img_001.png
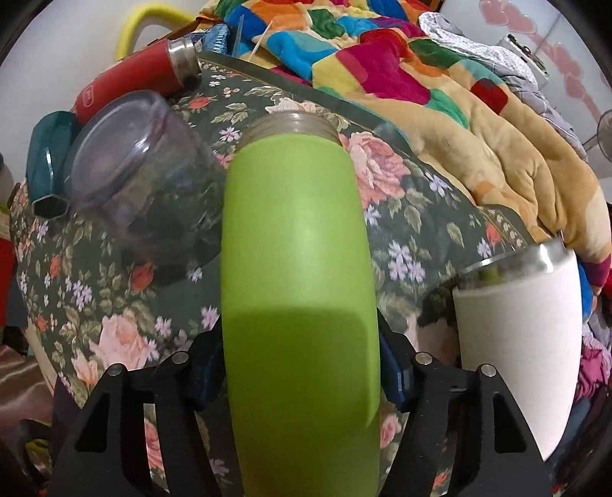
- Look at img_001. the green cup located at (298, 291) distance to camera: 2.9 inches
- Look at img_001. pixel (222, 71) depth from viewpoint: 7.1 inches
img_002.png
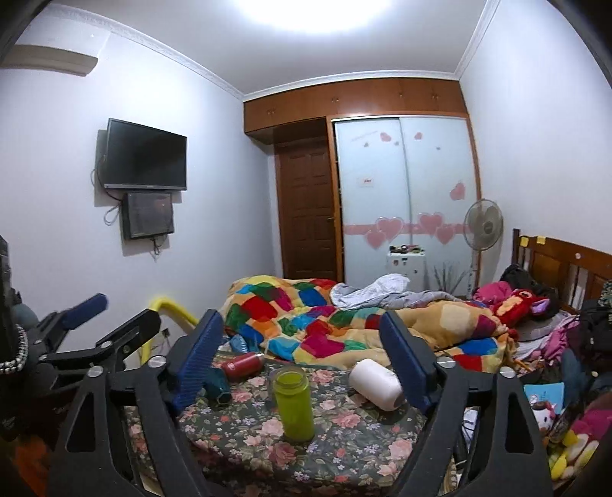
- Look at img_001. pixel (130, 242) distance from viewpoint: 3.4 inches
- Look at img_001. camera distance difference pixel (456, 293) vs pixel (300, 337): 1.5 inches
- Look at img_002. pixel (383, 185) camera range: 87.1 inches
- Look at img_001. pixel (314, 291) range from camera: 2.9 inches
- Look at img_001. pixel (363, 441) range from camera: 2.4 inches
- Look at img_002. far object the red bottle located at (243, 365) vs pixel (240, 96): pixel (240, 96)
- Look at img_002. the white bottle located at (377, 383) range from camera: 17.3 inches
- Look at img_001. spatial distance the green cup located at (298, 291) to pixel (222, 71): 9.3 inches
